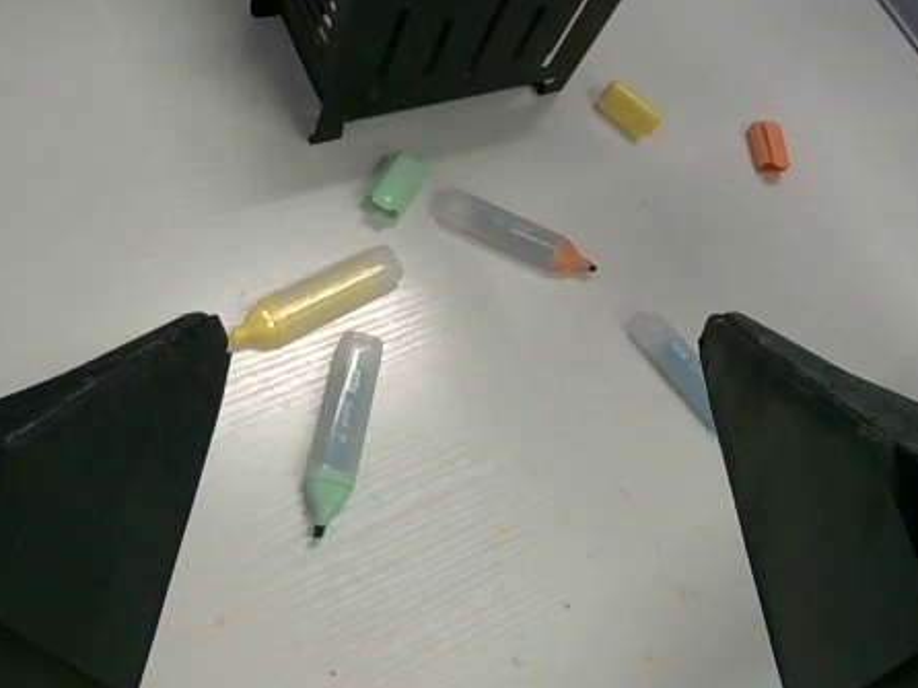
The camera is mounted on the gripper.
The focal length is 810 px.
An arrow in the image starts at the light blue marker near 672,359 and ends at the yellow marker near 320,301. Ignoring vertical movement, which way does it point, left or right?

left

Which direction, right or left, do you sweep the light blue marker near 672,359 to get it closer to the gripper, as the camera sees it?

left

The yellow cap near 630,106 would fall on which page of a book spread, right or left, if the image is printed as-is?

right

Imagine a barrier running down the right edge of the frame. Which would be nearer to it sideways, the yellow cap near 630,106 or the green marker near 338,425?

the yellow cap

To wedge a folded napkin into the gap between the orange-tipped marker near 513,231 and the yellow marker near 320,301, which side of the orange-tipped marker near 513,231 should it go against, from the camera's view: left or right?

left

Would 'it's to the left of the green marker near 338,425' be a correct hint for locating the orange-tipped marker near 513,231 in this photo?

no

